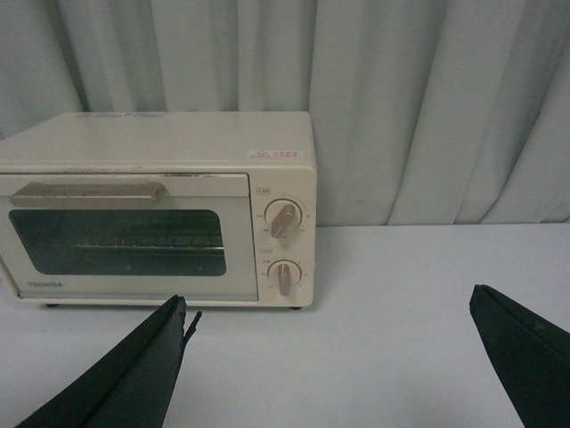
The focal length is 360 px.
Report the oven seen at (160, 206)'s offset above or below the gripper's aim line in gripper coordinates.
down 9.6cm
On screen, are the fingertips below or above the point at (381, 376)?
above
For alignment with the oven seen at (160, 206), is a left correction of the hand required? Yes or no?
yes
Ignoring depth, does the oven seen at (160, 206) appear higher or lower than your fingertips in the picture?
higher
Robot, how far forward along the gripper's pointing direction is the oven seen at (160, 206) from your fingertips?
23.3cm
